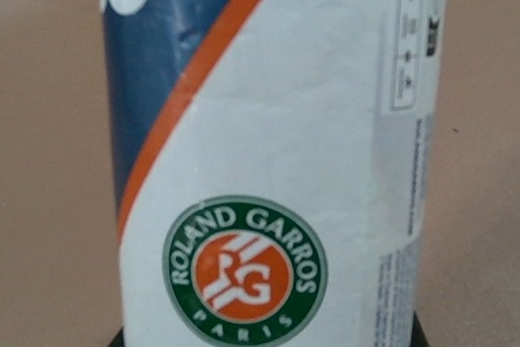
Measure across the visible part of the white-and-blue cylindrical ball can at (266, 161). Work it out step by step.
Physical size ≈ 5.8 cm
Endpoints: (112, 161), (426, 161)
Size in the image = 426 - 112 = 314 px
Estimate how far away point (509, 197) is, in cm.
26.0
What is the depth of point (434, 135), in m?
0.290
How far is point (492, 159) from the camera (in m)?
0.276
